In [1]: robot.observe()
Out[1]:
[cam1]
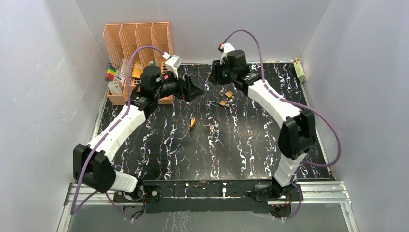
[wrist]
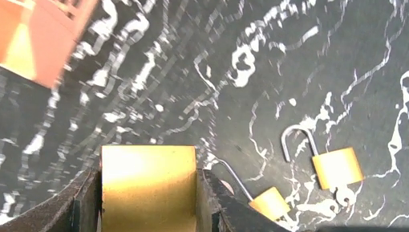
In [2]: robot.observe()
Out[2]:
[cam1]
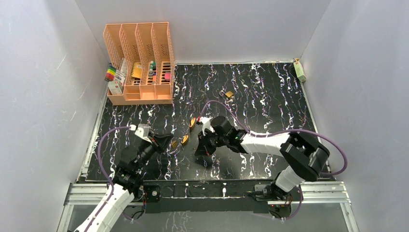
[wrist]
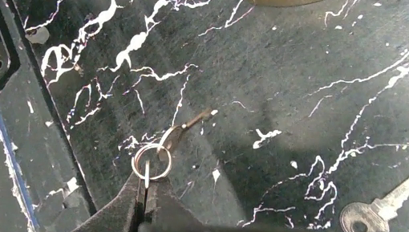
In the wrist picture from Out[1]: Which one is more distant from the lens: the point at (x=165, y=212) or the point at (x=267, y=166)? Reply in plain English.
Comparing how far the point at (x=165, y=212) and the point at (x=267, y=166) are from the camera, the farther is the point at (x=267, y=166).

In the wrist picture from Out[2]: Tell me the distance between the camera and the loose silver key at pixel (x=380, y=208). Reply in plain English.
The loose silver key at pixel (x=380, y=208) has a depth from the camera of 15.5 centimeters.

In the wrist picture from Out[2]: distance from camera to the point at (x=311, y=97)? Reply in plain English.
Measured from the camera, the point at (x=311, y=97) is 17.1 centimeters away.

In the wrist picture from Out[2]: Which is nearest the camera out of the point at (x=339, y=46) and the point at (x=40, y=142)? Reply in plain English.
Of the point at (x=40, y=142) and the point at (x=339, y=46), the one nearer the lens is the point at (x=339, y=46).

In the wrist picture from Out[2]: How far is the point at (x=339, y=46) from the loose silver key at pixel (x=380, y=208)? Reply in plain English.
A string stretched from the point at (x=339, y=46) to the loose silver key at pixel (x=380, y=208) would measure 7.3 centimeters.

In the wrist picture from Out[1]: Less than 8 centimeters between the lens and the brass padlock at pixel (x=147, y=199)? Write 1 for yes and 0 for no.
0

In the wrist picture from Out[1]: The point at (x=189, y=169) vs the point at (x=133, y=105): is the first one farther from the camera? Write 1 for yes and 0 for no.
0

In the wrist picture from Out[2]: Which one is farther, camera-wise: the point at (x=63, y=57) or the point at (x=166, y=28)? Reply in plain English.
Ranking the point at (x=63, y=57) and the point at (x=166, y=28) by depth, the farther comes out as the point at (x=63, y=57).

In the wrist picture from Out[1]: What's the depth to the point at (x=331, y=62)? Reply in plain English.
Relative to the camera, the point at (x=331, y=62) sits at a depth of 35.9 centimeters.

